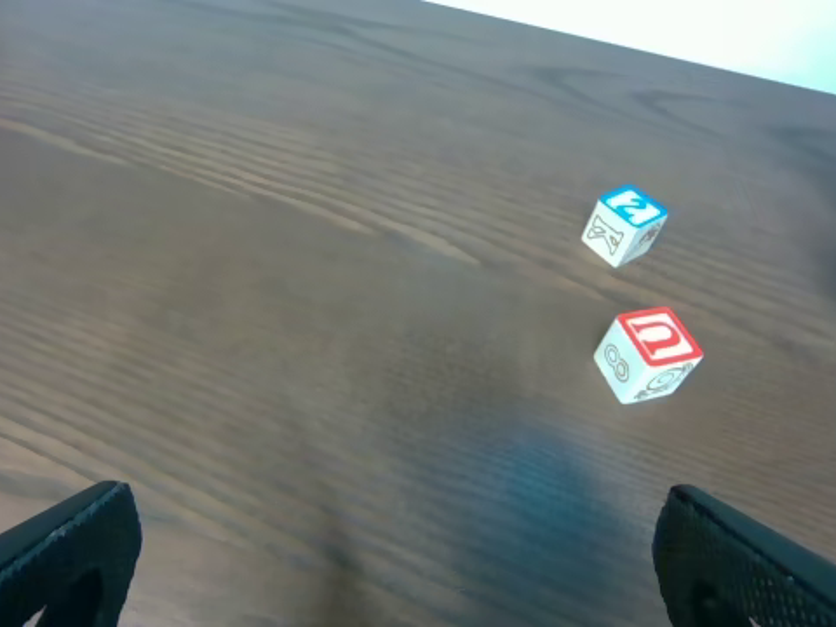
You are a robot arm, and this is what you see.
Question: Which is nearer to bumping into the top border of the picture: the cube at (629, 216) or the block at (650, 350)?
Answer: the cube

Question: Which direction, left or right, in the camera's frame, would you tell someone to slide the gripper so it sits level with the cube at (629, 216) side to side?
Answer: right

